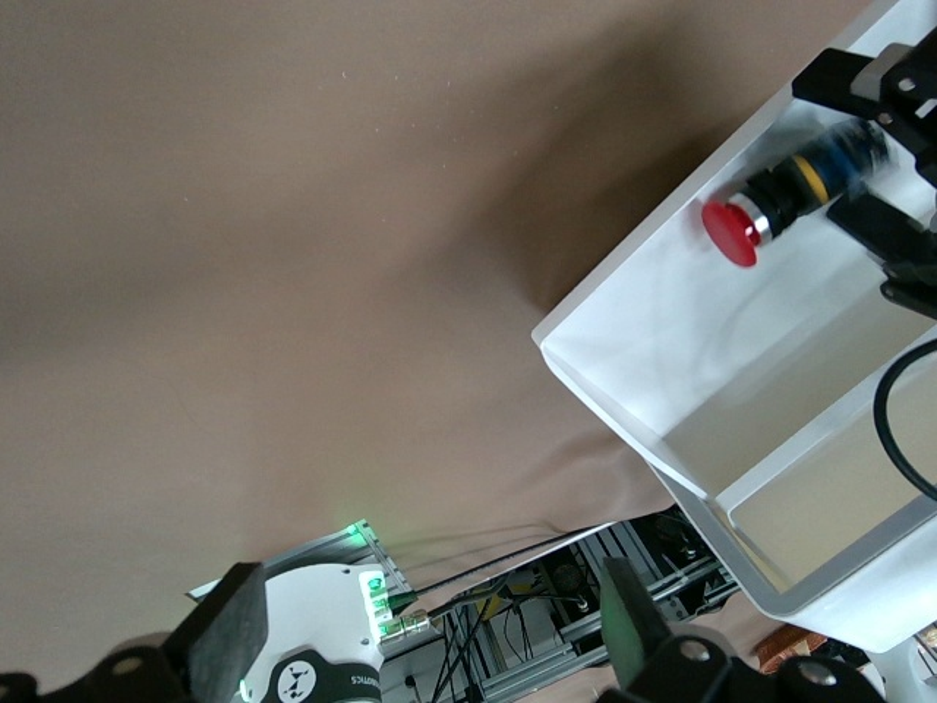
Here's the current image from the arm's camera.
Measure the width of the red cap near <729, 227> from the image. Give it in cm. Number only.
2.2
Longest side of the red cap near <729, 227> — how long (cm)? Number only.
3.9
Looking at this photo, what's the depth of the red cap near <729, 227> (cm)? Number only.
28.9
